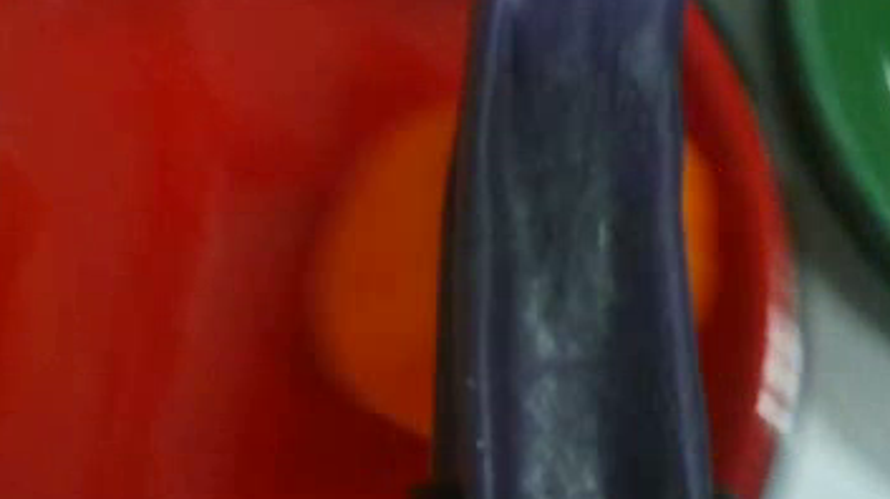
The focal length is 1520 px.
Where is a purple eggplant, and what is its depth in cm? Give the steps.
Position in the image: (571, 432)
Edge pixels: (446, 247), (683, 239)
Apparent span = sqrt((683 - 446)^2 + (247 - 239)^2) = 237 px
Actual span: about 2.7 cm
Distance = focal length * actual span / apparent span = 1520 * 2.7 / 237 = 17.3 cm
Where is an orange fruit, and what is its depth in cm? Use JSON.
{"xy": [374, 278], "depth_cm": 26.6}
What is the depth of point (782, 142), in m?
0.299
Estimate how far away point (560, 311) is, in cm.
16.9
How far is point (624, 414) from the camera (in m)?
0.164
